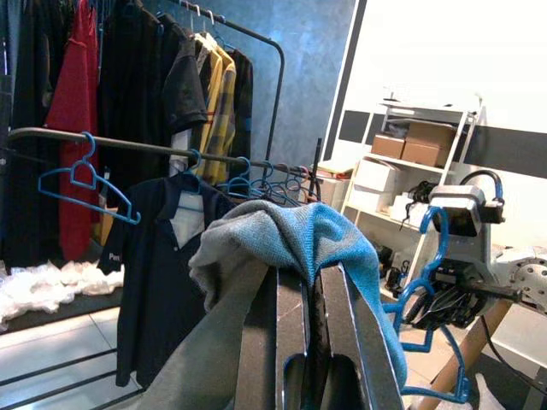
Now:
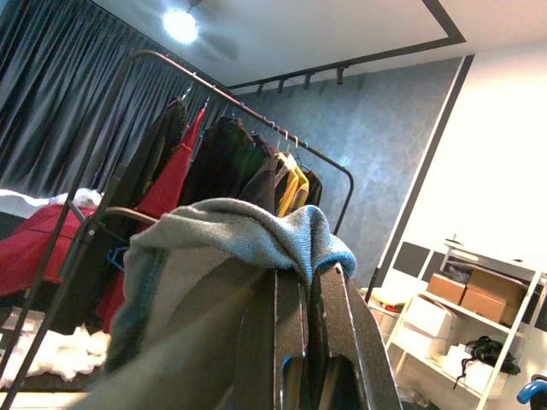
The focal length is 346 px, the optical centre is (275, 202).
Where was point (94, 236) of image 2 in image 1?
[8, 165]
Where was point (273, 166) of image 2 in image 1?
[192, 51]
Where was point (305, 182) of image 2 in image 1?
[230, 62]
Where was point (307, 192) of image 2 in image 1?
[234, 73]
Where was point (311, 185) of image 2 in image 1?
[239, 66]
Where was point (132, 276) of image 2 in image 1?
moved
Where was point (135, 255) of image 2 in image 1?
moved
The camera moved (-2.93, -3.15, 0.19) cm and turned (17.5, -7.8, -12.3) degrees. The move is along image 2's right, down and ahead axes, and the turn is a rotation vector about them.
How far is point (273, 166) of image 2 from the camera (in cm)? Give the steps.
In image 1: (192, 51)
Lens distortion: small
Without the rotation = (192, 51) rotated by (-17.5, 7.8, 12.3) degrees = (265, 158)
Disparity in x = 265 - 273 = -8 px, too small to triangulate
Depth ≈ 116.3 cm
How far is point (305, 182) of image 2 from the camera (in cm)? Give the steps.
In image 1: (230, 62)
Lens distortion: small
Without the rotation = (230, 62) rotated by (-17.5, 7.8, 12.3) degrees = (297, 173)
Disparity in y = 173 - 182 = -9 px, too small to triangulate
Depth ≈ 124.5 cm
